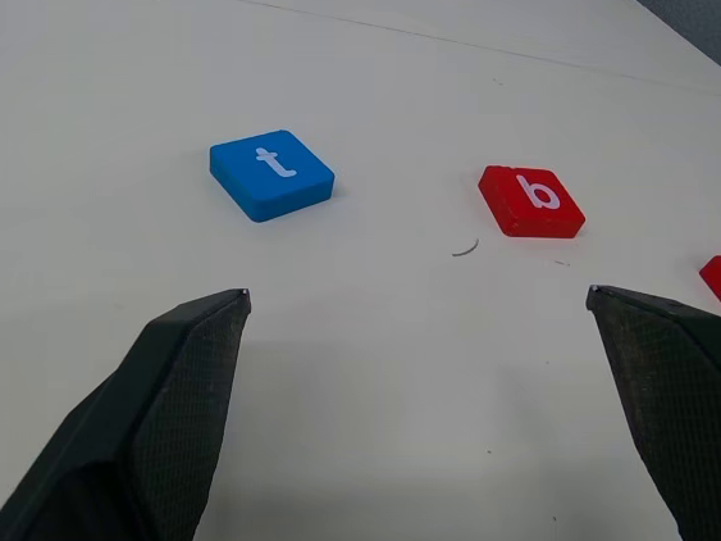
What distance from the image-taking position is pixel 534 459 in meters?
0.13

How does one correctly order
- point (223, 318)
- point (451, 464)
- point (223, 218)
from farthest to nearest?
point (223, 218)
point (451, 464)
point (223, 318)

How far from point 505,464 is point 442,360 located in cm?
3.2

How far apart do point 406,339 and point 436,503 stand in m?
0.04

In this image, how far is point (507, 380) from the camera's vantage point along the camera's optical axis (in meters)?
0.14

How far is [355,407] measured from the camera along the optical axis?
126mm

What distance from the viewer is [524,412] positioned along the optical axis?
13.7 cm

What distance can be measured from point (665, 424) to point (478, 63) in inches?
11.07

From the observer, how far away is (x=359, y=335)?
0.14 metres

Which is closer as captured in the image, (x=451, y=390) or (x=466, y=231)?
(x=451, y=390)

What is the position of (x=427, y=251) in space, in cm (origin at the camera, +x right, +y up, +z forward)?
(2.3, 0.7, 17.6)

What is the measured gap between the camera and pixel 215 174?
0.580 ft

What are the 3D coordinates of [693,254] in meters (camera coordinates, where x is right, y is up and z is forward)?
(0.144, 0.007, 0.213)

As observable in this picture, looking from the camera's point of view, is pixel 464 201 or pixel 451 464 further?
pixel 464 201

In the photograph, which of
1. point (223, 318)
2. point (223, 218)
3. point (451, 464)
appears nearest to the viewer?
point (223, 318)

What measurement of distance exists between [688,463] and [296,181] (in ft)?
0.45

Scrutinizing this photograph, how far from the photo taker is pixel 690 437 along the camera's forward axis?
72 millimetres

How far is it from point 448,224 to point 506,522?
0.346 feet

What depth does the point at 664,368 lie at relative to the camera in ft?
0.26

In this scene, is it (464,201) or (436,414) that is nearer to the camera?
(436,414)

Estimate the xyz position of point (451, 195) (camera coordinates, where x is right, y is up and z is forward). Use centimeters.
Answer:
(3.7, 3.0, 20.4)

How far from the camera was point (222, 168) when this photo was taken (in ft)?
0.57
